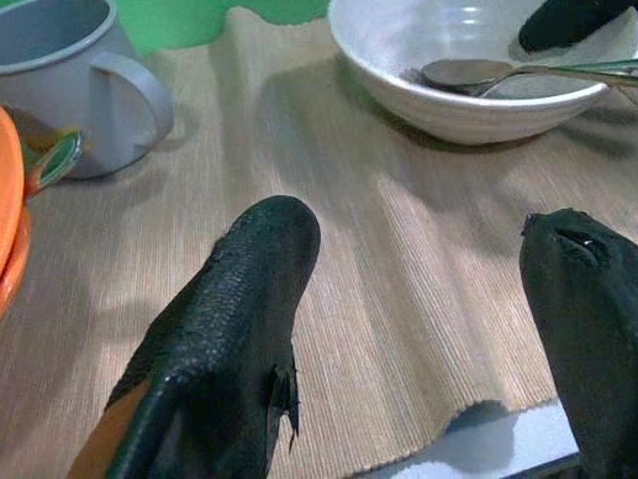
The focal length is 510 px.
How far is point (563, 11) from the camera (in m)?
0.278
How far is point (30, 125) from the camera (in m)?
0.241
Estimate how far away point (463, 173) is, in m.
0.264
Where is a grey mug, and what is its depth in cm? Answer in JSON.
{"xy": [56, 58], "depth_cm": 22.3}
